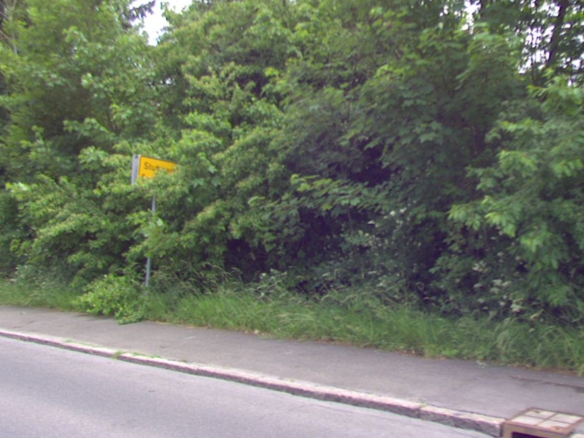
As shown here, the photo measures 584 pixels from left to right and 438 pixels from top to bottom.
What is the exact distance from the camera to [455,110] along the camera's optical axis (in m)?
8.94

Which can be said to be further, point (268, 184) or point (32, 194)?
point (32, 194)

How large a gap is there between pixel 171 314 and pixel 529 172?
6968 mm

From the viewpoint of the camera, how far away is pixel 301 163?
36.1ft

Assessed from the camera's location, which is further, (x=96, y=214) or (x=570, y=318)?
(x=96, y=214)

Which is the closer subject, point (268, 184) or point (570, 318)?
point (570, 318)

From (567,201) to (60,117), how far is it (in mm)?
14229

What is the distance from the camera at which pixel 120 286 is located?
13.0 meters

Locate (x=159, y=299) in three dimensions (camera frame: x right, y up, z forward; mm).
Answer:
(-2361, -1407, 12383)

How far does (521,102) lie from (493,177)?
0.92 meters

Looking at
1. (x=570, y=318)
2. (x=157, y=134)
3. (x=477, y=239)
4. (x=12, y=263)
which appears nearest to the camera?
(x=570, y=318)

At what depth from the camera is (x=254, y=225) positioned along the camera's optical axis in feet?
35.4

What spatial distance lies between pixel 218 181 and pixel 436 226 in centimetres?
482

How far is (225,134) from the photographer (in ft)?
40.8

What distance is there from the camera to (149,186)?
492 inches

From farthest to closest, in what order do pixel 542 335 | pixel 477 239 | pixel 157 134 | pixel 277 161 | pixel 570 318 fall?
pixel 157 134 → pixel 277 161 → pixel 477 239 → pixel 570 318 → pixel 542 335

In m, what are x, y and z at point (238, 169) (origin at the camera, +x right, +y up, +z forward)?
(-0.86, 0.78, 11.20)

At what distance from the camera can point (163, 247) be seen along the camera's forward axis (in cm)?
1174

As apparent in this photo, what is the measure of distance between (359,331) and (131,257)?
724 cm

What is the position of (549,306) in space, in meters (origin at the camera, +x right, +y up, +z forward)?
(2.92, -0.96, 7.38)

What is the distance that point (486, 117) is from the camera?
842cm

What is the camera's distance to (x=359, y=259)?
402 inches

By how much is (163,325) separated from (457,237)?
5.41m
